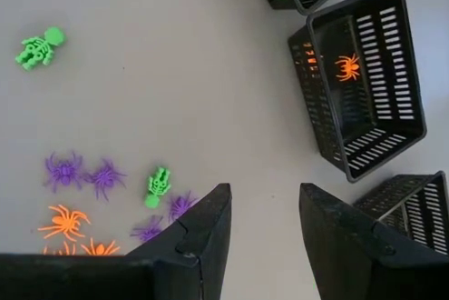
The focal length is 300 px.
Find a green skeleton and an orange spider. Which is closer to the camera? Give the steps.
Green skeleton: at (37, 52), depth ≈ 20.1 cm
Orange spider: at (65, 221), depth ≈ 23.1 cm
Depths: 20.1 < 23.1
Answer: green skeleton
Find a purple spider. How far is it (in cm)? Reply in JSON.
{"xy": [63, 169], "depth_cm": 22.5}
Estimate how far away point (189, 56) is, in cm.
24.9
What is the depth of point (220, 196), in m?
0.091
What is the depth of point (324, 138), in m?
0.293
